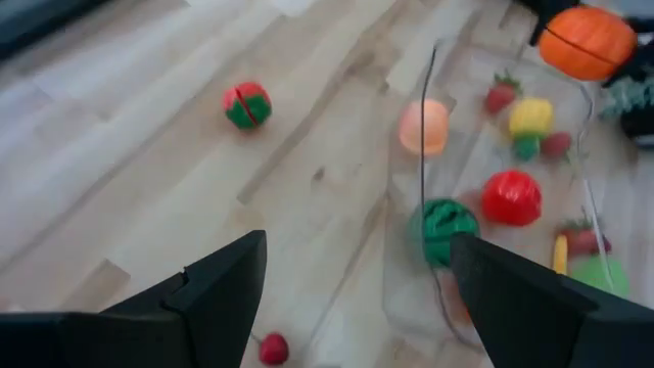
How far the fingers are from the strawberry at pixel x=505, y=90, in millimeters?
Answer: 389 mm
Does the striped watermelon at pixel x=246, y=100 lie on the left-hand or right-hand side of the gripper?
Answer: left
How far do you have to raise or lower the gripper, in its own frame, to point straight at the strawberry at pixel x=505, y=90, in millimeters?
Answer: 29 mm up
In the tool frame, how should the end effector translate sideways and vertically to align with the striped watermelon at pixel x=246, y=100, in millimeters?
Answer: 83 mm to the left, 28 mm up
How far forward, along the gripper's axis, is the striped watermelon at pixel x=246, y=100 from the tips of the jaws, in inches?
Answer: 7.9 in
